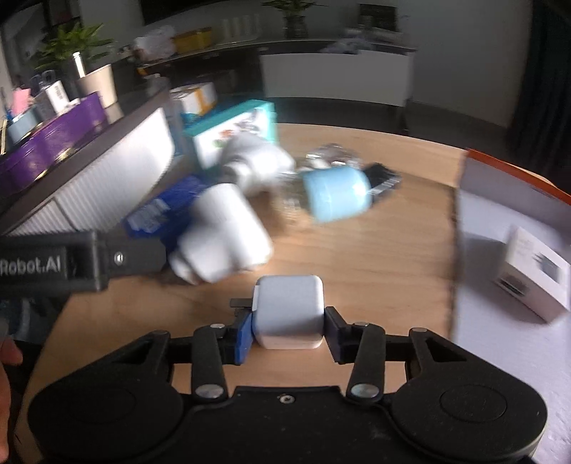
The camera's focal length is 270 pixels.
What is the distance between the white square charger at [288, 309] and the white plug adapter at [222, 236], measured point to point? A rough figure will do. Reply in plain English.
My estimate is 3 inches.
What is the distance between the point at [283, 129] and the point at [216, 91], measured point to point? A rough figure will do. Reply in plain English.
My estimate is 43 inches.
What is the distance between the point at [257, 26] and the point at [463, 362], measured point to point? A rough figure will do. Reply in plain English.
My estimate is 63 inches.
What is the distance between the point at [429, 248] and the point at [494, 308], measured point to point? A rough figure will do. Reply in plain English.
My estimate is 3 inches.
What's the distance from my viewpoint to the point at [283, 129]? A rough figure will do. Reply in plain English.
Around 14 inches.
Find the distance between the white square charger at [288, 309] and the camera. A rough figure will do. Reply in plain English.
I'd say 5 inches.
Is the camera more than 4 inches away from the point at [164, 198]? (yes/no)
yes
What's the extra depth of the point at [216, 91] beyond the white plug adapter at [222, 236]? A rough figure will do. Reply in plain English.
That's about 39 inches.
